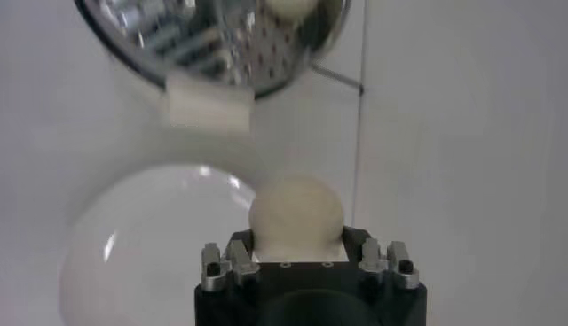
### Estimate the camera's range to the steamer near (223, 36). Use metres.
Approximately 0.344 metres

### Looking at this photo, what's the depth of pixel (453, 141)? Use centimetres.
Approximately 40.4 centimetres

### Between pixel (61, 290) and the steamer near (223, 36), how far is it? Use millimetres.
Approximately 387 millimetres

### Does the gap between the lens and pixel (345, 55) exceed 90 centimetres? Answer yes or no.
No

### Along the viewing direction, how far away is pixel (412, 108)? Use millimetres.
Approximately 475 millimetres

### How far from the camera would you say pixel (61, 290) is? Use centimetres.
Approximately 38.1 centimetres

